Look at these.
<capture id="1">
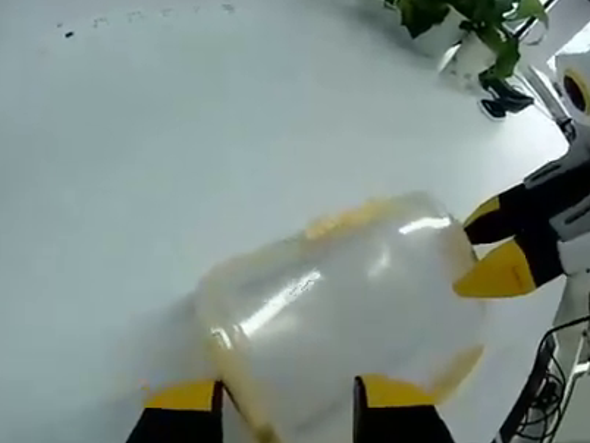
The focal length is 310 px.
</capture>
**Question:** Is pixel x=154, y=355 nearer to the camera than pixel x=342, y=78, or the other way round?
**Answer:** pixel x=154, y=355

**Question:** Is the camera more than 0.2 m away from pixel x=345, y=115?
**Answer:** yes

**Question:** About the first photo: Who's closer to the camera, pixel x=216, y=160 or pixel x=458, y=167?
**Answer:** pixel x=216, y=160

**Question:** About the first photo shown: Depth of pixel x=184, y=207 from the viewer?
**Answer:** 0.201 m

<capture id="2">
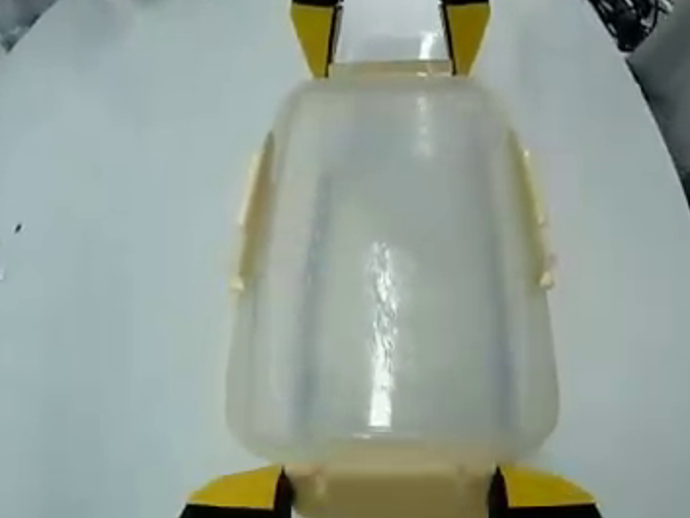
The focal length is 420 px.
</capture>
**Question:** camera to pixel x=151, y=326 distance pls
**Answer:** 0.257 m

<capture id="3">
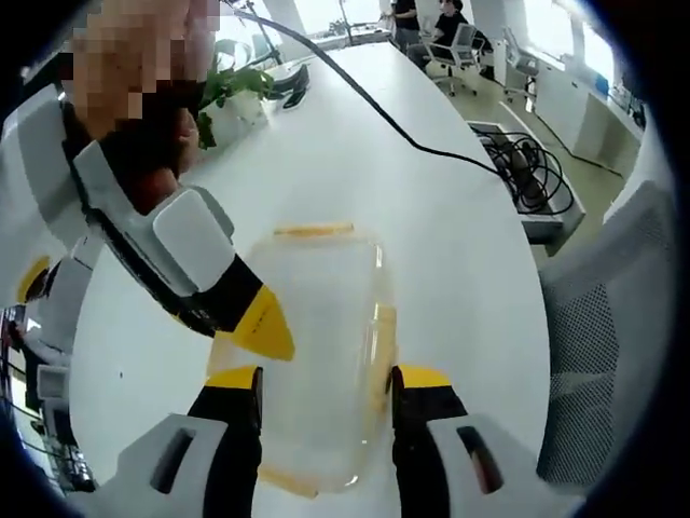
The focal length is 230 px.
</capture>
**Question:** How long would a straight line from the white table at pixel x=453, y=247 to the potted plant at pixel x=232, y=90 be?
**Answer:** 0.519 m

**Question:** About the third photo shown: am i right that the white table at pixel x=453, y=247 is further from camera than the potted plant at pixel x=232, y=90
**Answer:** no

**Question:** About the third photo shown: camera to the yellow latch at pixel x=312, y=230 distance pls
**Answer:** 0.266 m

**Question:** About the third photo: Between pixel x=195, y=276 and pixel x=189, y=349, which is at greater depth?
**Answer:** pixel x=189, y=349

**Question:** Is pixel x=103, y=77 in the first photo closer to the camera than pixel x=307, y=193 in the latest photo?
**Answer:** yes

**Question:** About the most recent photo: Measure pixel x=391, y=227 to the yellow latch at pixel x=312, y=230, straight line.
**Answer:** 0.090 m

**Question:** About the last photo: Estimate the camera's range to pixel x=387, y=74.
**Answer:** 0.490 m

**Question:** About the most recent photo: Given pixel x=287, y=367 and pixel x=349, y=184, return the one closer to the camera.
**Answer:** pixel x=287, y=367

